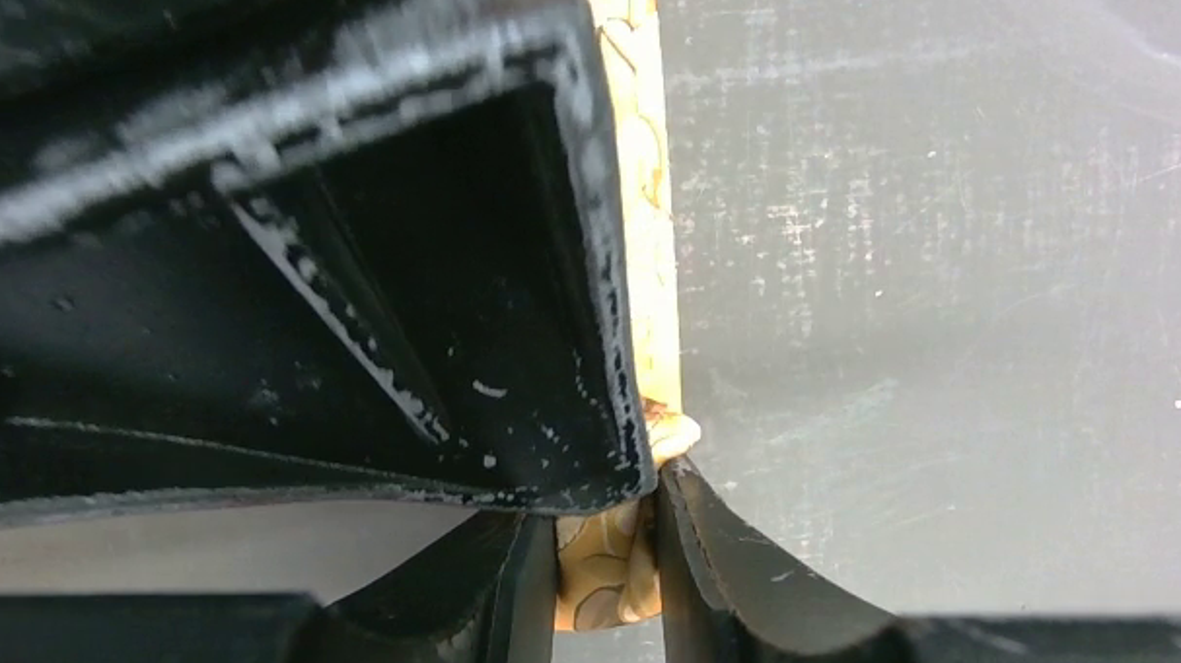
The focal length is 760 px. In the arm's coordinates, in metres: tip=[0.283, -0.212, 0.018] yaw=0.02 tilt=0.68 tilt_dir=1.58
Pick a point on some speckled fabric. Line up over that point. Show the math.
Speckled fabric: at (609, 584)
Spot straight below the gripper: (606, 455)
Error right in the image ~ 0.001 m
Error up in the image ~ -0.019 m
Image right, in the arm's axes = (cos(yaw), sin(yaw)) = (cos(0.02), sin(0.02)) = (1.000, 0.020)
Image up, in the arm's axes = (-sin(yaw), cos(yaw)) = (-0.020, 1.000)
Move = error right * image right + error up * image up = 0.001 * (1.000, 0.020) + (-0.019) * (-0.020, 1.000) = (0.001, -0.019) m
Goal = tip + move = (0.283, -0.212) + (0.001, -0.019) = (0.284, -0.231) m
Distance to move = sqrt(0.001**2 + (-0.019)**2) = 0.019 m
Already lined up (within 0.02 m)? 0.019 < 0.02, so yes
